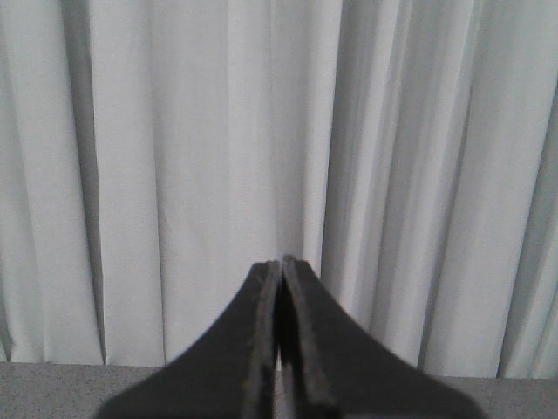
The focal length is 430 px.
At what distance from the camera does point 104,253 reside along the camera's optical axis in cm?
60.9

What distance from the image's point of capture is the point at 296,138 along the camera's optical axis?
2.066 ft

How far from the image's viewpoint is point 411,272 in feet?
2.205

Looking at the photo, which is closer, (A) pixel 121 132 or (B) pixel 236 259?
(A) pixel 121 132

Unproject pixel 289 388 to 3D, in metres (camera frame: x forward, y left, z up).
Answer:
(0.091, -0.002, -0.042)

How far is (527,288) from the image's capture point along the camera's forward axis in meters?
0.704

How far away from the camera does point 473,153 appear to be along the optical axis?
671mm

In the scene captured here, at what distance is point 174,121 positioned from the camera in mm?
609

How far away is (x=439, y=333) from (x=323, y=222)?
0.301 metres

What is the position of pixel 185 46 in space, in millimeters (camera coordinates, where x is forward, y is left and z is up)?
(586, 129, 195)

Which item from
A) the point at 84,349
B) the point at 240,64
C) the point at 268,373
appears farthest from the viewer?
the point at 84,349

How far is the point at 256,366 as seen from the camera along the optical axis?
69mm

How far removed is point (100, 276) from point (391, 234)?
451 millimetres

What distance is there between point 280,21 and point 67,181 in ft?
1.199

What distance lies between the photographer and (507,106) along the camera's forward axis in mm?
637

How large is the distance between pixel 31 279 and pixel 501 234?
2.325 feet

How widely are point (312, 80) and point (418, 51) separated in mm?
158

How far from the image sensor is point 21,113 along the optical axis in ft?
1.839

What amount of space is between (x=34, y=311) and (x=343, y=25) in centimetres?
60.8

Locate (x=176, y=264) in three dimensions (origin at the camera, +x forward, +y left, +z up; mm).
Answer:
(652, 157, -112)

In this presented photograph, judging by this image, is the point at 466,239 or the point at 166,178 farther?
the point at 466,239

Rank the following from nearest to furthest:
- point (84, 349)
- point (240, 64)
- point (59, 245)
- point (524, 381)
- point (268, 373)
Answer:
1. point (268, 373)
2. point (240, 64)
3. point (59, 245)
4. point (84, 349)
5. point (524, 381)

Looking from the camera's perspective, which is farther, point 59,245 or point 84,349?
point 84,349
